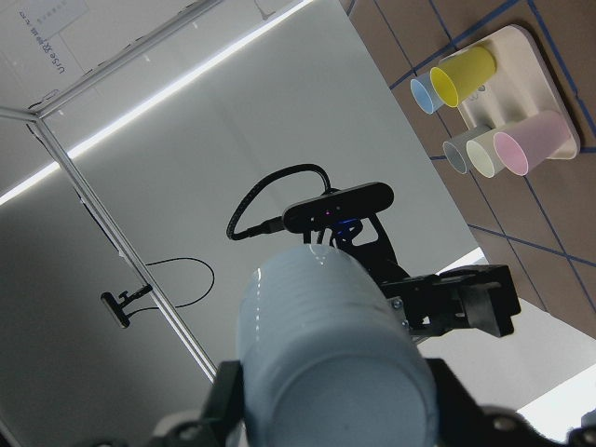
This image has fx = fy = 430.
Which object has the greater depth, the spot at pixel [396, 77] or the spot at pixel [182, 171]? Use a full sentence. Between the spot at pixel [396, 77] and the spot at pixel [182, 171], the object deeper in the scene is the spot at pixel [182, 171].
What's the depth to the spot at pixel [220, 105]? Use a full sentence. The estimated depth of the spot at pixel [220, 105] from the camera is 231 centimetres.
How far is the spot at pixel [197, 97] from me, looking through this camera? Use a full sentence. The distance from the camera to the spot at pixel [197, 97] comes out to 230 centimetres.
Can you tell if the spot at pixel [511, 264] is more than 55 centimetres away from the camera? Return a boolean. True
What's the distance from my viewpoint to the spot at pixel [261, 105]? Use a full sentence. The spot at pixel [261, 105] has a depth from the camera of 233 centimetres.
Find the depth of the spot at pixel [44, 240]. Use a full sentence. Along the camera's viewing axis, the spot at pixel [44, 240] is 228 centimetres out.
I need the actual distance from the spot at pixel [44, 240] to the spot at pixel [396, 77], not the on-screen one. Use a full sentence. The distance separating the spot at pixel [44, 240] and the spot at pixel [396, 77] is roughly 201 centimetres.
